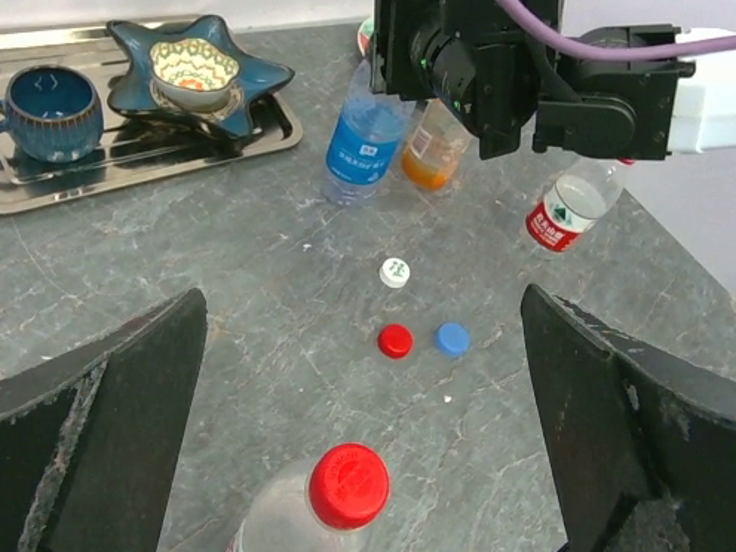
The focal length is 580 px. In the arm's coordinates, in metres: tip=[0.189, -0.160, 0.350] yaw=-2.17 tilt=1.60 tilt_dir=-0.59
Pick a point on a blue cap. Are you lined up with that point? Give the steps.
Blue cap: pixel (453, 339)
Spot straight below the gripper: (247, 521)
Gap right in the image ≈ 0.190 m
Gap up in the image ≈ 0.213 m
Image right, in the arm's axes = (cos(yaw), sin(yaw)) = (cos(-2.17), sin(-2.17)) = (-0.564, -0.826)
Image up, in the arm's axes = (-sin(yaw), cos(yaw)) = (0.826, -0.564)
Move = gap right · image right + gap up · image up = 0.190 · (-0.564, -0.826) + 0.213 · (0.826, -0.564) = (0.069, -0.277) m
New position = tip + move = (0.189, -0.160) + (0.069, -0.277) = (0.258, -0.437) m
Length of the move = √(0.069² + (-0.277)²) = 0.285 m
Lined up (within 0.02 m)? 0.285 ≥ 0.02, so no
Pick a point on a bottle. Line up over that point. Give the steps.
Bottle: pixel (304, 533)
Spot straight below the gripper: (247, 521)
Gap right in the image ≈ 0.022 m
Gap up in the image ≈ -0.014 m
Image right, in the arm's axes = (cos(yaw), sin(yaw)) = (cos(-2.17), sin(-2.17)) = (-0.564, -0.826)
Image up, in the arm's axes = (-sin(yaw), cos(yaw)) = (0.826, -0.564)
Move = gap right · image right + gap up · image up = 0.022 · (-0.564, -0.826) + (-0.014) · (0.826, -0.564) = (-0.024, -0.010) m
New position = tip + move = (0.189, -0.160) + (-0.024, -0.010) = (0.165, -0.170) m
Length of the move = √((-0.024)² + (-0.010)²) = 0.026 m
Lined up before the move (within 0.02 m)? 0.026 ≥ 0.02, so no
